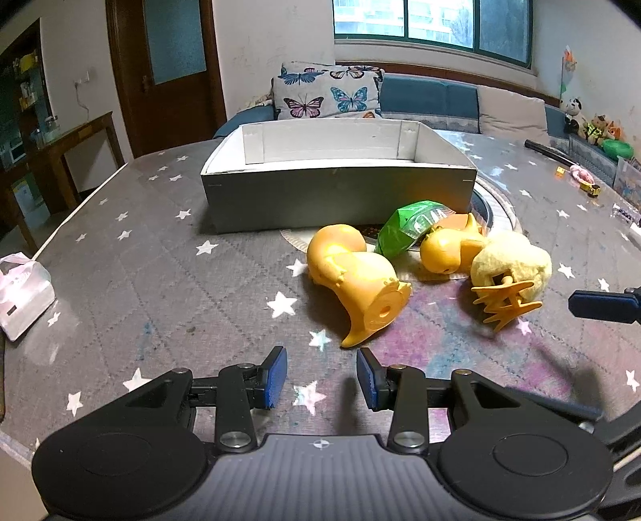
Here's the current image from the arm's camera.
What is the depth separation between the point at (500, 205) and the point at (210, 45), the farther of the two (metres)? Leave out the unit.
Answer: 1.06
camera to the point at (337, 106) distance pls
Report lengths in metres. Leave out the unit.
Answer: 1.42
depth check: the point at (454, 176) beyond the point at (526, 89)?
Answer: nope
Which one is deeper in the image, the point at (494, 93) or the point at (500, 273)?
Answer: point at (494, 93)
